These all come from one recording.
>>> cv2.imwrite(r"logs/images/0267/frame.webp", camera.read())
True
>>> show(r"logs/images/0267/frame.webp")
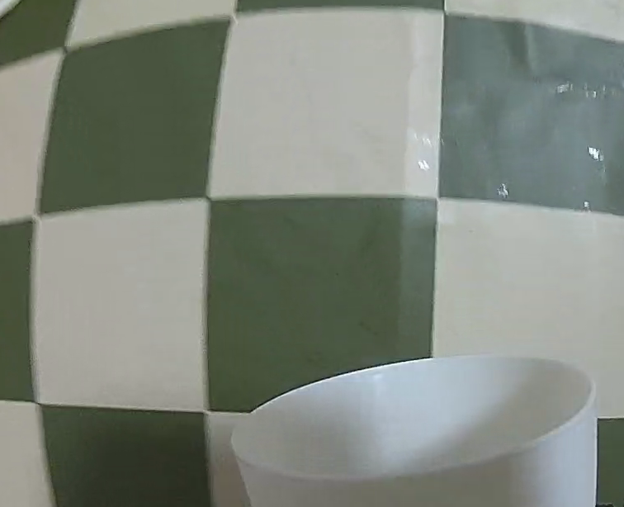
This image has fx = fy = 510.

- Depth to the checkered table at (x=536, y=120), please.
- 16.4 centimeters.
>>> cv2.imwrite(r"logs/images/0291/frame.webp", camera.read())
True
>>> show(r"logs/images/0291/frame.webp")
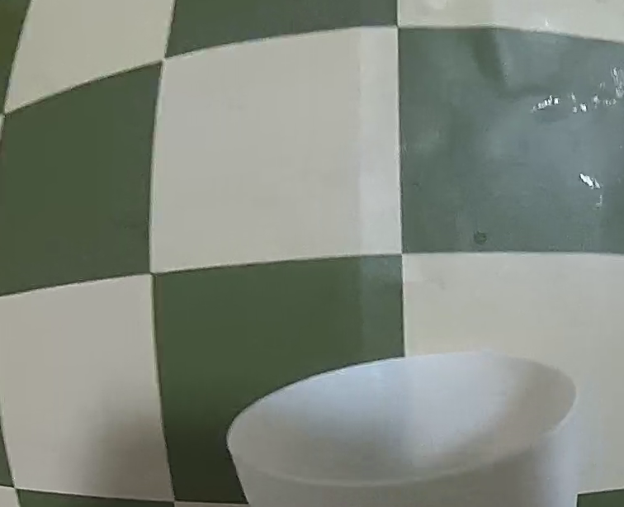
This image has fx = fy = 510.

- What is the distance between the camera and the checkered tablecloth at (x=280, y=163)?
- 15.6 centimeters.
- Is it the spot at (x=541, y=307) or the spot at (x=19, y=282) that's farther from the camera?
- The spot at (x=19, y=282).
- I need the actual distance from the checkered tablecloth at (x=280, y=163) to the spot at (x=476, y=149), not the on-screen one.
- 5.9 centimeters.
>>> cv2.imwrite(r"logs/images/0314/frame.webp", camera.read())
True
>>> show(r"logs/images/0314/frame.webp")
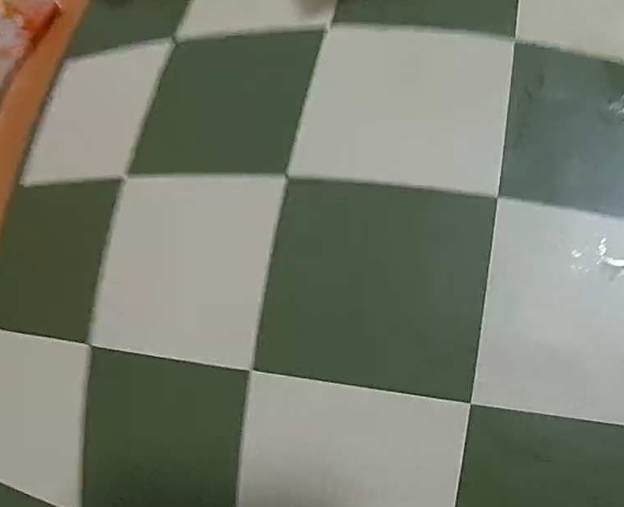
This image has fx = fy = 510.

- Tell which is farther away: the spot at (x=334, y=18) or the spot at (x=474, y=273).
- The spot at (x=334, y=18).
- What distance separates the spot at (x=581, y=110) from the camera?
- 17.8 centimeters.
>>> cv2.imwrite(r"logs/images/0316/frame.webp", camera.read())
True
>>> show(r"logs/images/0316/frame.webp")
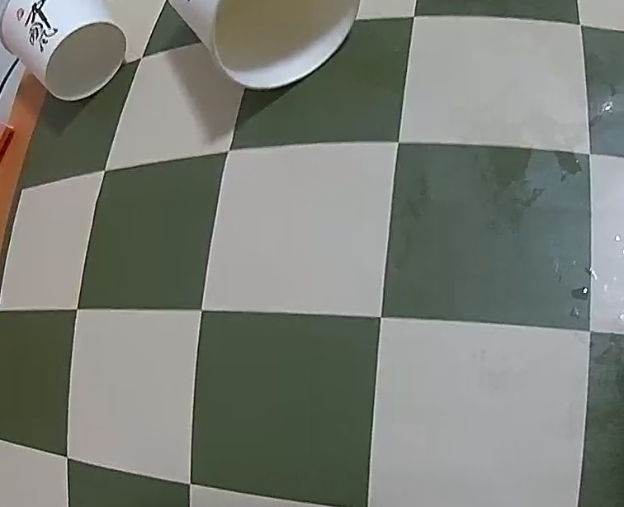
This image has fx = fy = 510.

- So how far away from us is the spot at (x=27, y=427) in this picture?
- 24.4 centimeters.
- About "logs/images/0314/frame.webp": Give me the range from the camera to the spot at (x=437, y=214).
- 18.1 centimeters.
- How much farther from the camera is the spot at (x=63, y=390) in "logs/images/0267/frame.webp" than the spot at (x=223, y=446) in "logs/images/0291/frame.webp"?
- 3.0 centimeters.
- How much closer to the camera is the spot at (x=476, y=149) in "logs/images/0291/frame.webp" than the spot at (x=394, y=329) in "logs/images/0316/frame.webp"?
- 4.8 centimeters.
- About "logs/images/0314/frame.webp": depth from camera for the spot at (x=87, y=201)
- 22.8 centimeters.
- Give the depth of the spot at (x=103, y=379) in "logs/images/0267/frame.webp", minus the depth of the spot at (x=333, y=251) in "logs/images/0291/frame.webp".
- 2.9 centimeters.
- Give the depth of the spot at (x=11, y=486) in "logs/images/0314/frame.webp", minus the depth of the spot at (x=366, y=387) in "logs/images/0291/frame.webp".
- 6.5 centimeters.
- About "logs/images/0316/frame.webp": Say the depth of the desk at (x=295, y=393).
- 19.8 centimeters.
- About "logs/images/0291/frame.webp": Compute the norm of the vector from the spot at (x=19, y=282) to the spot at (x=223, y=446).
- 10.3 centimeters.
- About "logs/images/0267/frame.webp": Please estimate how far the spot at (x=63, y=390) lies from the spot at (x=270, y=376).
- 8.8 centimeters.
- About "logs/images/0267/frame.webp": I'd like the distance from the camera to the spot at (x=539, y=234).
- 16.0 centimeters.
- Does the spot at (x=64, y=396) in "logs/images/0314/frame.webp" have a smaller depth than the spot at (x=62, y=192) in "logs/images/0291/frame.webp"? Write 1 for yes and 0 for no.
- 0
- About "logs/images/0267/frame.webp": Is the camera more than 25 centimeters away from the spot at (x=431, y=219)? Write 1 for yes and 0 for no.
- 0
